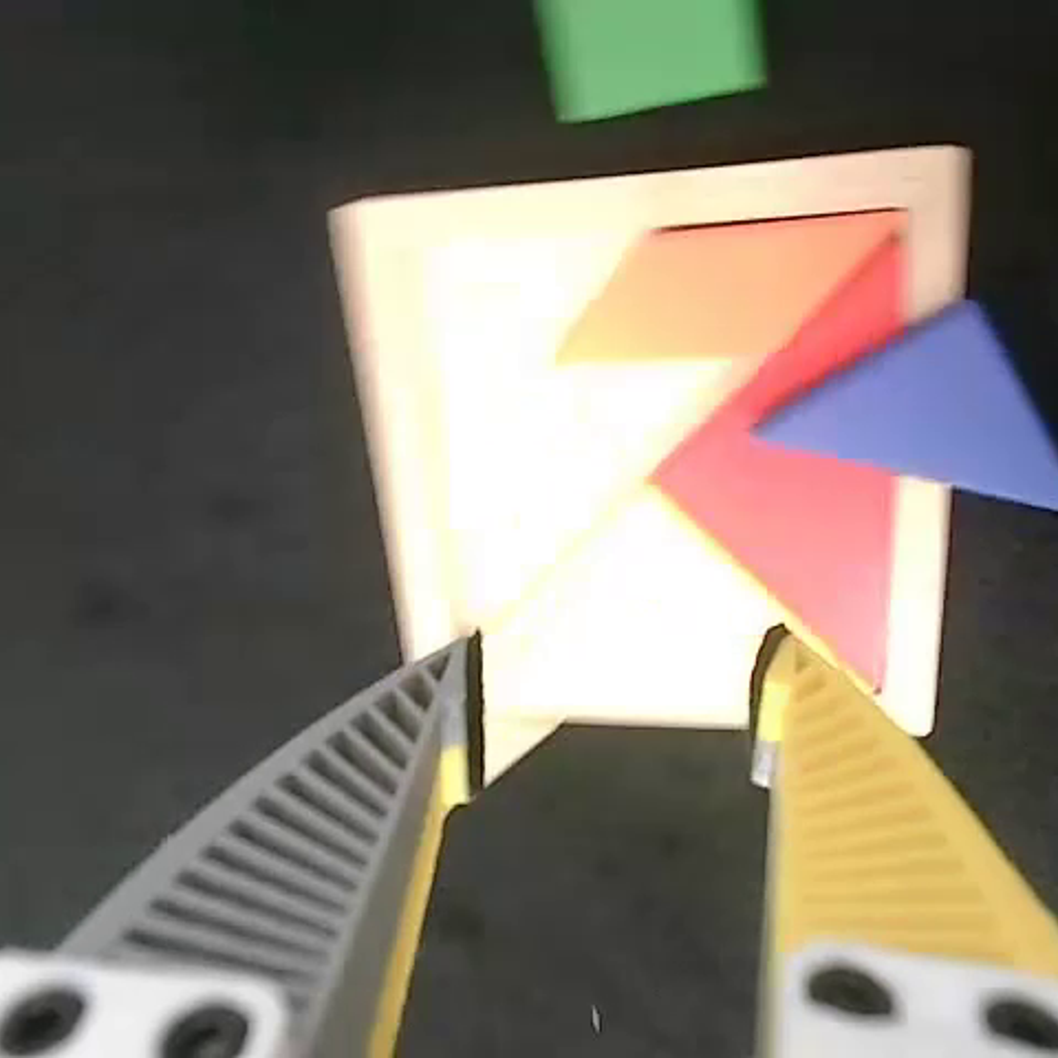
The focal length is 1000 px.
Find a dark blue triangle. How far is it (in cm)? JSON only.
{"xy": [935, 406], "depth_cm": 19.9}
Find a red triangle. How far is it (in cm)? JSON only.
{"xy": [803, 519], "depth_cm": 22.1}
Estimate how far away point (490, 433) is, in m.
0.234
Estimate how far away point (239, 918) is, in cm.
8.4
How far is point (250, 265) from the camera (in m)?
0.237
